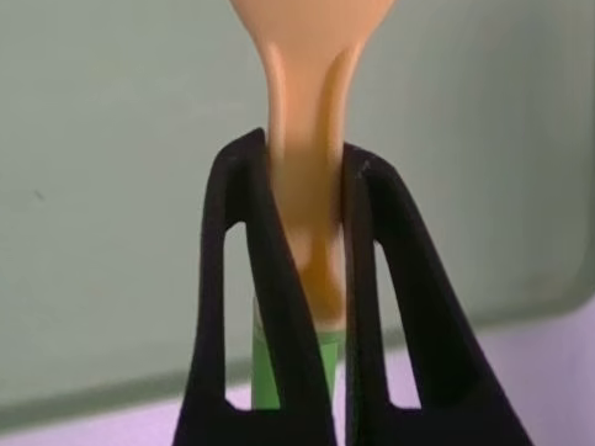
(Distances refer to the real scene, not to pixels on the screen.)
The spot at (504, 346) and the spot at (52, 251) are 23.7 cm apart.
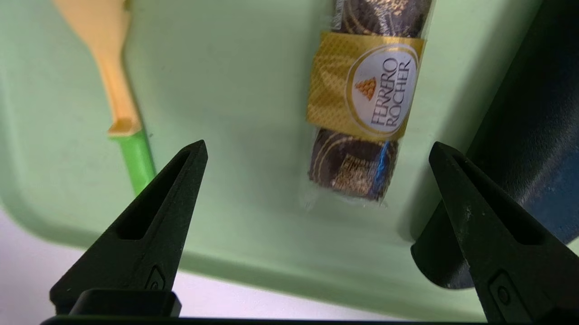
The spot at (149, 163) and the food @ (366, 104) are 12.4 cm apart.
